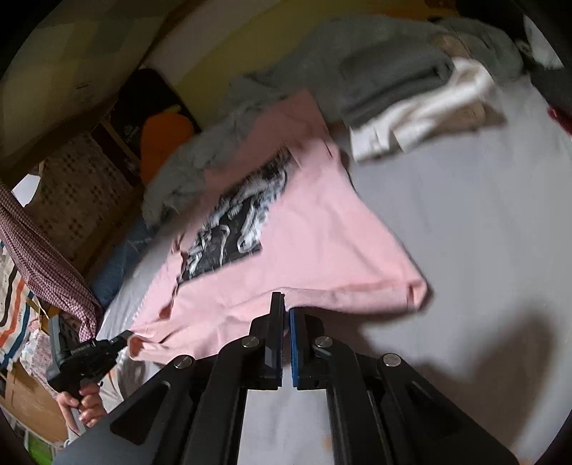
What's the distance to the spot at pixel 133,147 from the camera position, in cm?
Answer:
It's about 110.4 cm away.
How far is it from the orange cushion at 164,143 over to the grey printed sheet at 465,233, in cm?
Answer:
Estimated: 125.7 cm.
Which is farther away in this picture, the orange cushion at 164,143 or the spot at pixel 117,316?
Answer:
The orange cushion at 164,143 is the more distant one.
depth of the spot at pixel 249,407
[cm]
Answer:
12.8 cm from the camera.
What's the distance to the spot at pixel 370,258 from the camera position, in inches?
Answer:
The camera is 5.8 in from the spot at pixel 370,258.
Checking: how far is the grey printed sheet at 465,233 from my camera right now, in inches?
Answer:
Looks like 4.6 in.
